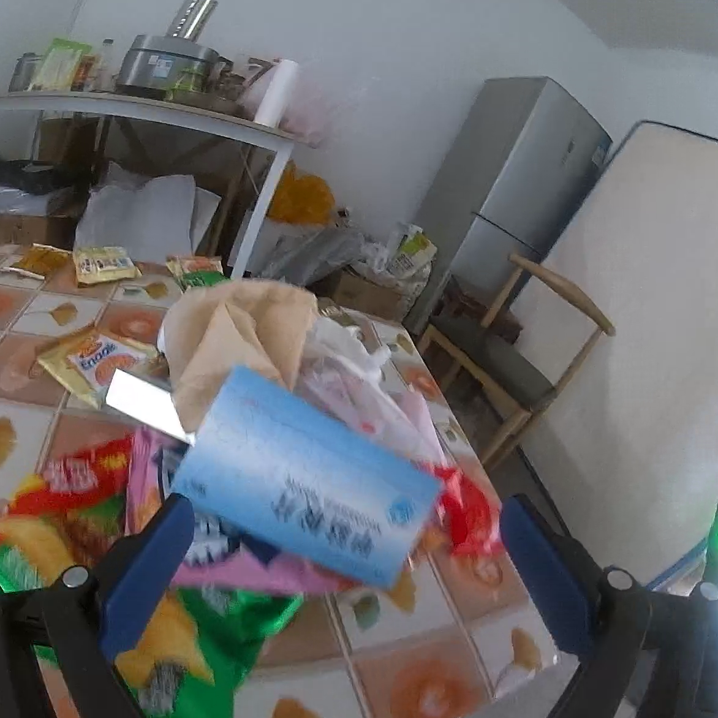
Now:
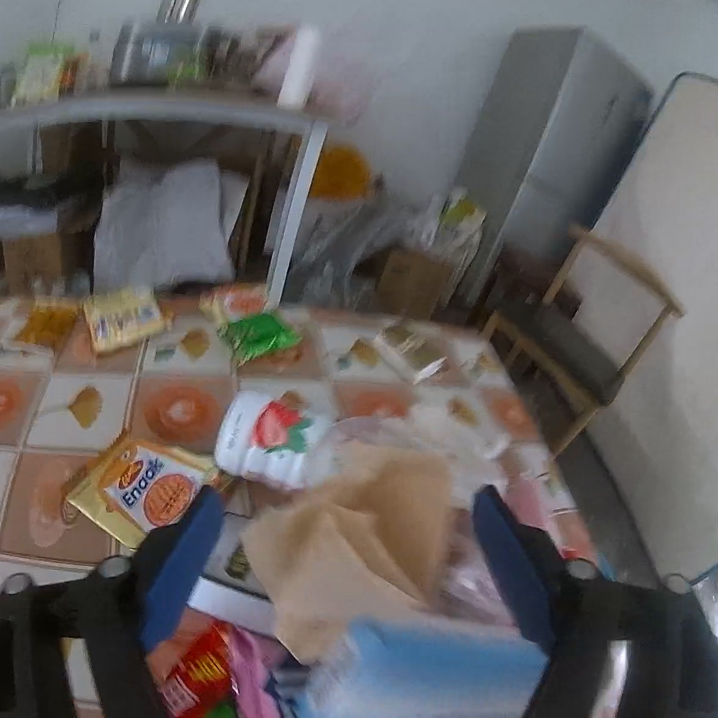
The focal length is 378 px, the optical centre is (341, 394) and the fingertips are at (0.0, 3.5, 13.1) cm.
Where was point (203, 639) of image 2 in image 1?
[117, 443]
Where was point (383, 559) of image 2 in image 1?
[257, 344]
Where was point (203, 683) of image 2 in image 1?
[105, 471]
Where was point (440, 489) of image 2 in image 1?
[305, 317]
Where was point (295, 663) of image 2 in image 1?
[182, 445]
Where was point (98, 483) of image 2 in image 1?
[65, 352]
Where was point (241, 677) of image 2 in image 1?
[136, 457]
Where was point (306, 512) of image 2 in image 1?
[210, 304]
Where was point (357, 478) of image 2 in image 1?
[247, 295]
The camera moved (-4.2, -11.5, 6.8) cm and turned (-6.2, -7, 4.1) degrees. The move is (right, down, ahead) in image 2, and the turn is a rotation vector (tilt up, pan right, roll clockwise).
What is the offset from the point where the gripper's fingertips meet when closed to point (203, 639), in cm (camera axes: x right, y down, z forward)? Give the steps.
Same point in image 1: (117, 443)
Lens distortion: too large to triangulate
Depth by eye ≈ 16.0 cm
Right of the camera ≈ -7.3 cm
Down from the camera ≈ 13.0 cm
Offset = (right, down, depth) - fingertips = (-7.3, 13.0, 16.0) - (0.0, 3.5, 13.1) = (-7.3, 9.5, 2.9) cm
Would the fingertips close on that exact spot? no
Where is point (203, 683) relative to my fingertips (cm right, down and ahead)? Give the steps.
Same point in image 1: (105, 471)
Lens distortion: too large to triangulate
Depth by eye ≈ 14.1 cm
Right of the camera ≈ -7.0 cm
Down from the camera ≈ 14.7 cm
Offset = (right, down, depth) - fingertips = (-7.0, 14.7, 14.1) - (0.0, 3.5, 13.1) = (-7.0, 11.2, 1.0) cm
Would the fingertips close on that exact spot? no
